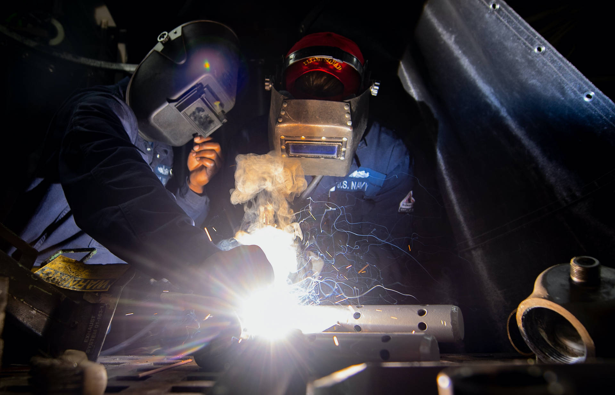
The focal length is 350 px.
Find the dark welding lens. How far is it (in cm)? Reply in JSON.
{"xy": [314, 149], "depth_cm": 73.9}
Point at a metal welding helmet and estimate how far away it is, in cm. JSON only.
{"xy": [320, 103], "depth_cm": 71.3}
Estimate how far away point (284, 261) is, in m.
0.765
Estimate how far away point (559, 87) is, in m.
0.582
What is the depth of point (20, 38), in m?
1.019
